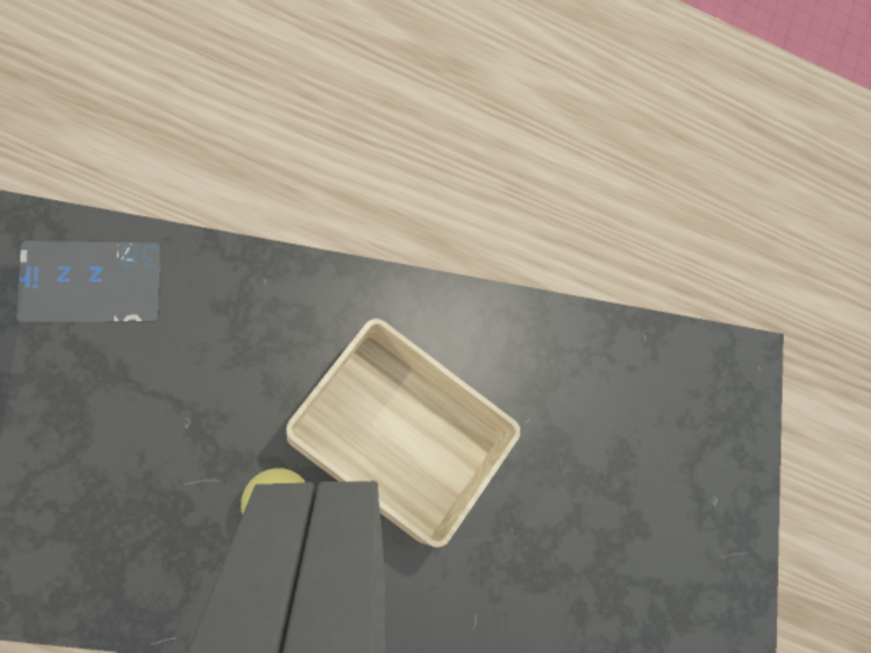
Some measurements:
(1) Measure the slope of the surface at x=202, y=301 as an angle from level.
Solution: 0 deg
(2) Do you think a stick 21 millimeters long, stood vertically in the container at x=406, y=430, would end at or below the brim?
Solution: yes
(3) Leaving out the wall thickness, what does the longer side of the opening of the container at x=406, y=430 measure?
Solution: 114 millimeters
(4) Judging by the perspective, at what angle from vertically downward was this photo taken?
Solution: 16 deg
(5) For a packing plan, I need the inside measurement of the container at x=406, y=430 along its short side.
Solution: 87 millimeters
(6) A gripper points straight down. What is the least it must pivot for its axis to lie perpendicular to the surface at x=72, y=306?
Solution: 0 deg
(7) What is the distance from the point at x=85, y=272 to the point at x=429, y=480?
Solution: 264 millimeters
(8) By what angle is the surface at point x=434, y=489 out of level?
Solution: 0 deg
